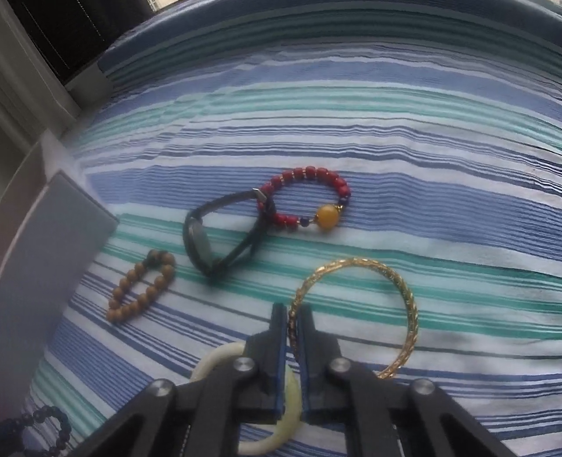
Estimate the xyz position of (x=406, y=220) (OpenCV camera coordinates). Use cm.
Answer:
(9.2, -0.7, 18.4)

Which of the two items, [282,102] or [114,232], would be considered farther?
[282,102]

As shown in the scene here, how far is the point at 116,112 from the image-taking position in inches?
18.41

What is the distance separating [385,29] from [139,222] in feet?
1.453

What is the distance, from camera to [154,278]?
220mm

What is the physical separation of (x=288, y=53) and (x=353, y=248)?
344 millimetres

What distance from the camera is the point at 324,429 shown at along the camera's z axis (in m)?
0.130

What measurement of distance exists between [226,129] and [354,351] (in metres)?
0.262

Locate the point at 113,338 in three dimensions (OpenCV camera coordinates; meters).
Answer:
(-0.157, 0.099, 0.201)

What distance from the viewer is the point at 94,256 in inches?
10.04

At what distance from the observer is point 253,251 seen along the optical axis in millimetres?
205

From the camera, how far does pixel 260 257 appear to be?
201 mm

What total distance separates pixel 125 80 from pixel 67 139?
0.736ft

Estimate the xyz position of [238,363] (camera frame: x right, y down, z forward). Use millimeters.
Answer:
(-14, 44, 80)

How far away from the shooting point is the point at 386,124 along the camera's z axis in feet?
0.776

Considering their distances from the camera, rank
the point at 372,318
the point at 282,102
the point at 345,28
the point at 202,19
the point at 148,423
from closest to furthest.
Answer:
1. the point at 148,423
2. the point at 372,318
3. the point at 282,102
4. the point at 345,28
5. the point at 202,19

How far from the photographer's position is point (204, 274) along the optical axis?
0.191m

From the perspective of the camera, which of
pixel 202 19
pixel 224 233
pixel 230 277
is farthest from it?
pixel 202 19

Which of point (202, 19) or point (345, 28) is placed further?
point (202, 19)

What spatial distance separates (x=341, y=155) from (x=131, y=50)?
562mm

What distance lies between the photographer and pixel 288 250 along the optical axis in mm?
198

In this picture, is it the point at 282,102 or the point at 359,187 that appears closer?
the point at 359,187

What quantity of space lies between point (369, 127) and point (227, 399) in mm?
250
